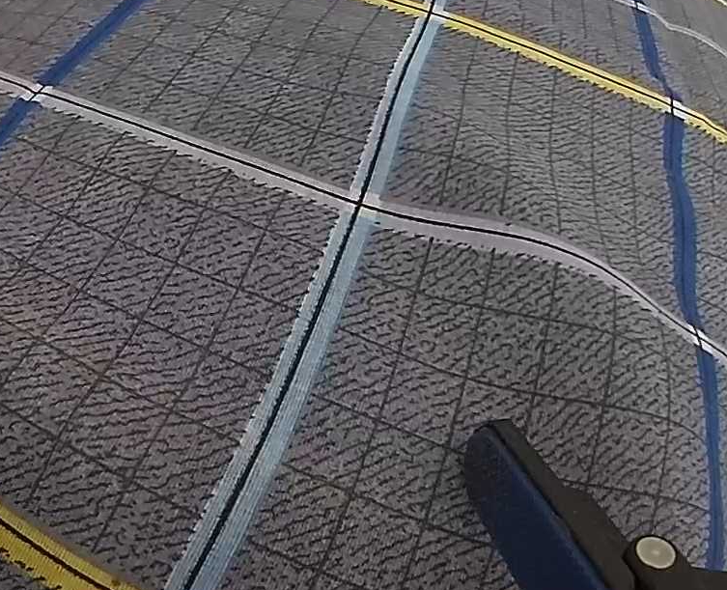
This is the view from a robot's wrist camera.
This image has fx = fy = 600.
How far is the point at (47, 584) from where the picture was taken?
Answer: ~8.9 centimetres
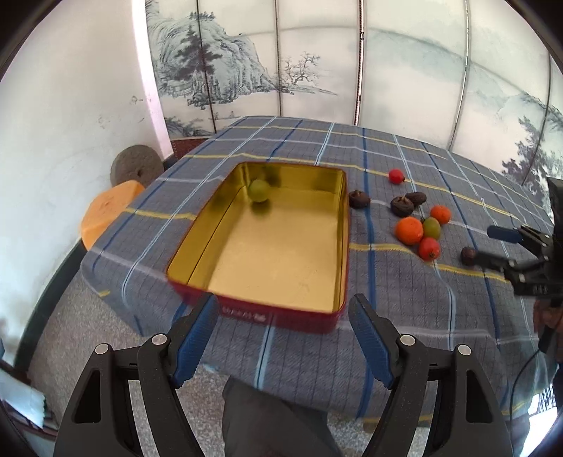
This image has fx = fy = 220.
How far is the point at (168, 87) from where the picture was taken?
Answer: ~114.4 centimetres
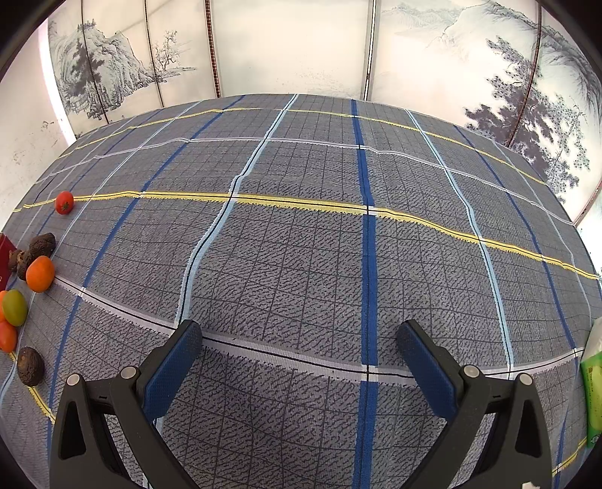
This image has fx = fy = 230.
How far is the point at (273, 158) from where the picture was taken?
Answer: ~20.8 centimetres
